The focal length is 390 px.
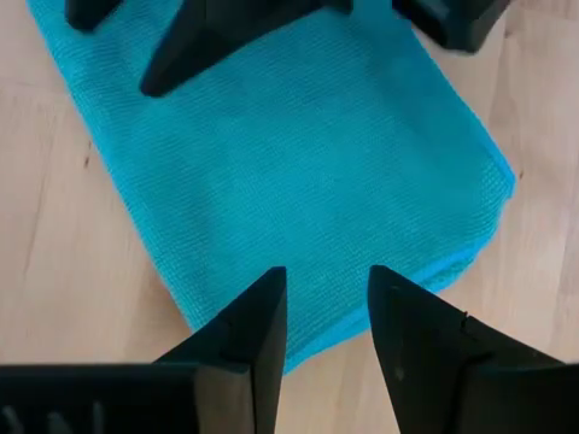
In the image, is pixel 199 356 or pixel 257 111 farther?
pixel 257 111

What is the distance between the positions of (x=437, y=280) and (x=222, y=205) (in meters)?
0.099

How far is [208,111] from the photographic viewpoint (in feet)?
0.559

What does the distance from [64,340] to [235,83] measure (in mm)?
131

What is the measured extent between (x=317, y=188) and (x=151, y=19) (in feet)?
0.345

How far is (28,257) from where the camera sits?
0.532 ft

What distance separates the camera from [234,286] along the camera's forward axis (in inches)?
6.48

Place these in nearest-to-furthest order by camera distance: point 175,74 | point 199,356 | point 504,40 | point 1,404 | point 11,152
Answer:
point 1,404, point 199,356, point 175,74, point 11,152, point 504,40

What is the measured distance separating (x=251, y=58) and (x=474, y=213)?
0.121 metres

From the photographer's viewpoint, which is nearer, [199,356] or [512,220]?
[199,356]

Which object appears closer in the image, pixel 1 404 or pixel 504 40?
pixel 1 404

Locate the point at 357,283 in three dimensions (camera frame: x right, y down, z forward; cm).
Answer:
(2.9, 2.9, 16.8)

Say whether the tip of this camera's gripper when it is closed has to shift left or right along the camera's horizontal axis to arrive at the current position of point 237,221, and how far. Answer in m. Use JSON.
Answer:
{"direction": "left", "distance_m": 0.033}

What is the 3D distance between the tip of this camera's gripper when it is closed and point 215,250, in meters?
0.071

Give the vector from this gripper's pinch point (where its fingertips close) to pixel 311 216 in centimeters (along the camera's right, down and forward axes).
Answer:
(0.0, -2.0, 6.1)

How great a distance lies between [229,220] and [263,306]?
3.65 inches

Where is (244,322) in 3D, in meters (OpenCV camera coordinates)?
(-0.008, 0.019, 0.072)

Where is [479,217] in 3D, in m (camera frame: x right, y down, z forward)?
(0.085, 0.000, 0.173)

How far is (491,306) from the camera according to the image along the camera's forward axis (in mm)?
179

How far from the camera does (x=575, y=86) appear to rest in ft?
0.625

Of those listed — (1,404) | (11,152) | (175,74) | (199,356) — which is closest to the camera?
(1,404)

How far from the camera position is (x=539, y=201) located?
0.184 m

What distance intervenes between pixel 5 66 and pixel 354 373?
7.92 inches

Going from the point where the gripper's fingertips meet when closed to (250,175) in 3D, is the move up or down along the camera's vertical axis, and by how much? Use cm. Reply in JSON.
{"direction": "up", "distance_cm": 3.8}

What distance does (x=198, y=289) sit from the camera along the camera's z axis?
0.534ft

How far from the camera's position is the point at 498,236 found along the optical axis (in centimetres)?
18.1

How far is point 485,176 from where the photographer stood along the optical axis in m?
0.175
